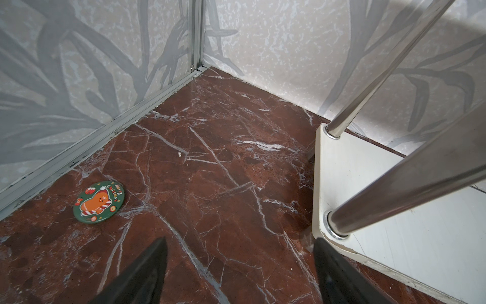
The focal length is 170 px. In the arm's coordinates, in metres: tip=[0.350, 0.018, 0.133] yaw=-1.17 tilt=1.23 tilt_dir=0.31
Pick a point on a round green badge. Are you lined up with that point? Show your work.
Round green badge: at (100, 201)
Going straight down, the gripper lands at: (211, 285)
Offset right in the image ≈ -0.140 m
Offset up in the image ≈ 0.070 m
Image right, in the arm's axes = (cos(yaw), sin(yaw)) = (cos(-1.17), sin(-1.17)) = (0.390, -0.921)
Image up, in the arm's axes = (-sin(yaw), cos(yaw)) = (0.921, 0.390)
Move = offset right · image right + offset up · image up = -0.140 · (0.390, -0.921) + 0.070 · (0.921, 0.390) = (0.010, 0.156) m
New position = tip + move = (0.350, 0.018) + (0.010, 0.156) = (0.360, 0.174) m
Length of the move = √(0.010² + 0.156²) = 0.156 m
Lined up (within 0.02 m)? 0.156 ≥ 0.02, so no
